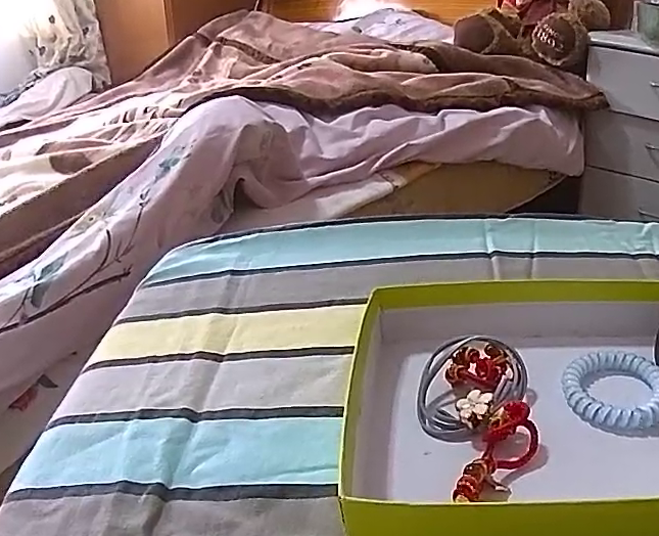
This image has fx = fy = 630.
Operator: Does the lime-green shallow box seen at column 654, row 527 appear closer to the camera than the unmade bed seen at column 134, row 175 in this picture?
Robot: yep
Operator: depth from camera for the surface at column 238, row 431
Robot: Its depth is about 28.6 centimeters.
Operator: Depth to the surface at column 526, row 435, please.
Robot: About 25.0 centimeters.
